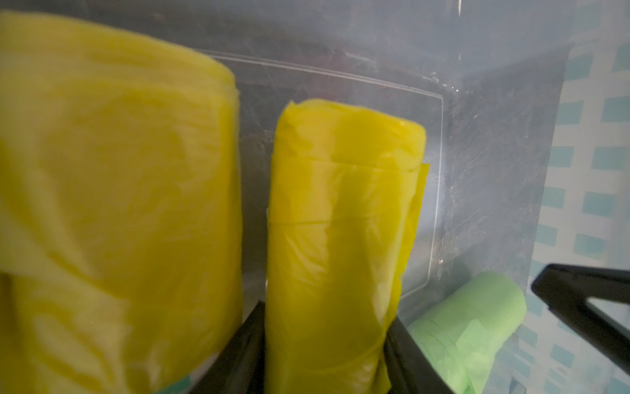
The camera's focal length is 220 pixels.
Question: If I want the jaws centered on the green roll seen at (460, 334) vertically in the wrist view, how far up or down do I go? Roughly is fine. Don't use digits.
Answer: down by seven centimetres

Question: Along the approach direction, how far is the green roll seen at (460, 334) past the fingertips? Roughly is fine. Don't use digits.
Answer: four centimetres

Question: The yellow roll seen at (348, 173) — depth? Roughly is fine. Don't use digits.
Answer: six centimetres

